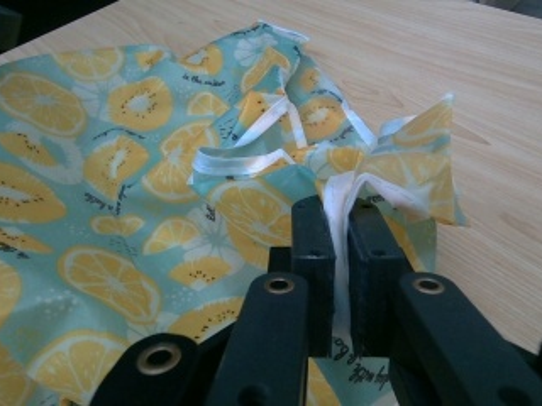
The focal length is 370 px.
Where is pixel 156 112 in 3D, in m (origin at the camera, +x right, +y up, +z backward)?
(-0.082, 0.066, -0.273)

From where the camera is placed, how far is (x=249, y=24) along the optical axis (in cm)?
40.6

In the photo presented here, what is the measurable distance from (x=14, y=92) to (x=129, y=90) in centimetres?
7.1

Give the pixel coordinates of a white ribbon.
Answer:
(271, 117)

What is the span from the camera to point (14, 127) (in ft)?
0.806

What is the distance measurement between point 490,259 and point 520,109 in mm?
141

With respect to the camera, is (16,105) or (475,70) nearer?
(16,105)

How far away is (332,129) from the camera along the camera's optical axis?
26.5 centimetres

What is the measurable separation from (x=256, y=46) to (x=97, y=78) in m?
0.124

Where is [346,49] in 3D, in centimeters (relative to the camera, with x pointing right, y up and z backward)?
(7.3, 14.8, -34.9)

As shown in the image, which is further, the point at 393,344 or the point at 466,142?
the point at 466,142

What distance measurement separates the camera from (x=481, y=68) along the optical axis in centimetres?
30.2

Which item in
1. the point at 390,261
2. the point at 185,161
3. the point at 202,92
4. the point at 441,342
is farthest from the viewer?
the point at 202,92

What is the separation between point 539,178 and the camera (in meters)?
0.225

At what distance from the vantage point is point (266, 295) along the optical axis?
6.8cm

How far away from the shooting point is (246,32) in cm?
31.4

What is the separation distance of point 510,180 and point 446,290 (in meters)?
0.207

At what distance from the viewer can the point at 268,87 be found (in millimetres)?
267
